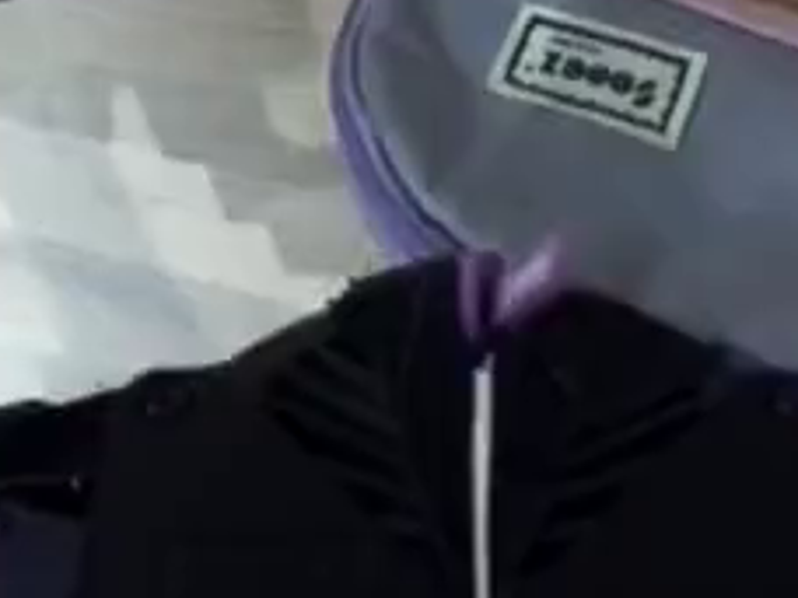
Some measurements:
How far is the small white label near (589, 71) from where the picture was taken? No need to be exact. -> 10 inches
